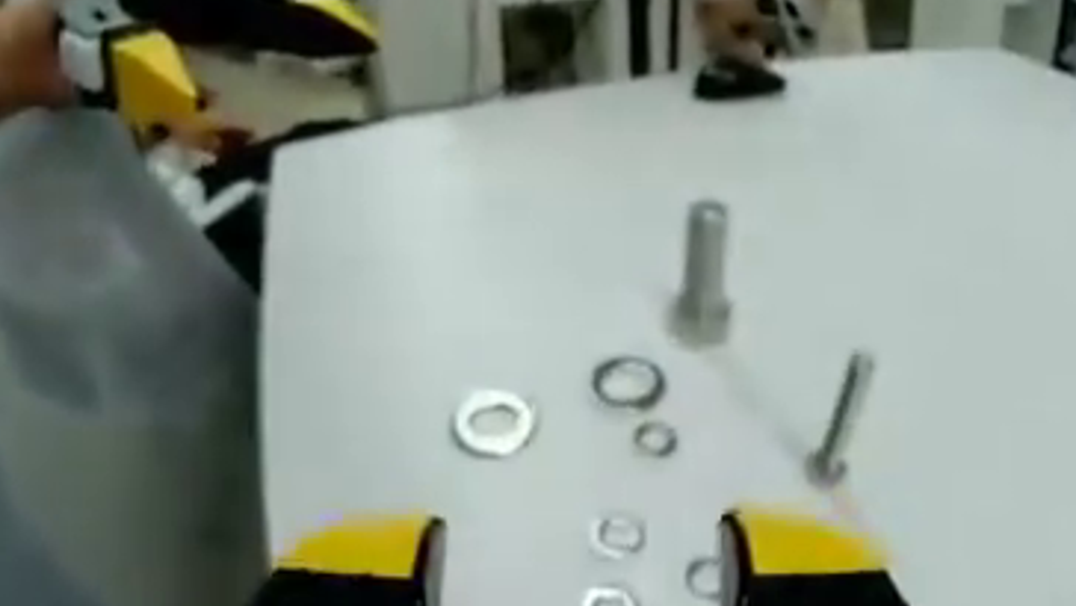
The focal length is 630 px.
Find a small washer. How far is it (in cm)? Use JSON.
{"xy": [628, 379], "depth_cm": 27.4}
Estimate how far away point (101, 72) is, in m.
0.185
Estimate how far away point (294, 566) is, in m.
0.082
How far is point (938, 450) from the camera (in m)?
0.217
